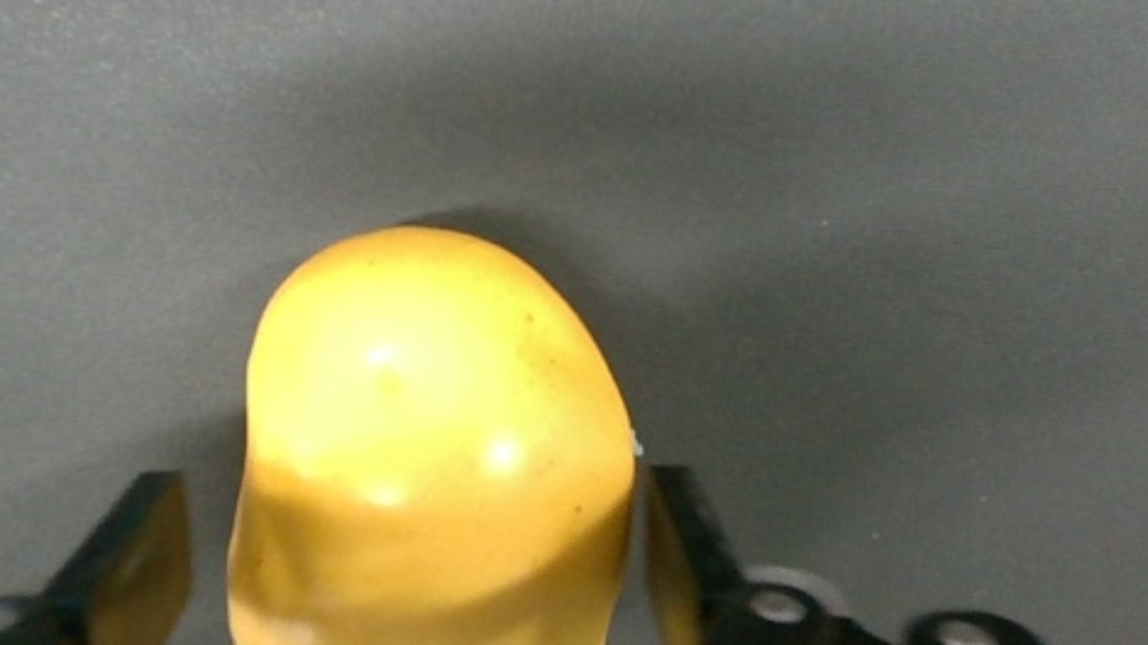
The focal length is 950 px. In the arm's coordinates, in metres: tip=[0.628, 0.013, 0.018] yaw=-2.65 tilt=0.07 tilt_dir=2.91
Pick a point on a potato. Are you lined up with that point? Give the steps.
Potato: pixel (431, 489)
Spot straight below the gripper: (419, 544)
Gap right in the image ≈ 0.003 m
Gap up in the image ≈ 0.026 m
Image right, in the arm's axes = (cos(yaw), sin(yaw)) = (cos(-2.65), sin(-2.65)) = (-0.882, -0.472)
Image up, in the arm's axes = (-sin(yaw), cos(yaw)) = (0.472, -0.882)
Move = gap right × image right + gap up × image up = 0.003 × (-0.882, -0.472) + 0.026 × (0.472, -0.882) = (0.010, -0.024) m
Target = tip + move = (0.628, 0.013) + (0.010, -0.024) = (0.638, -0.011) m
Length of the move = √(0.010² + (-0.024)²) = 0.026 m
Lined up (within 0.02 m)? 0.026 ≥ 0.02, so no
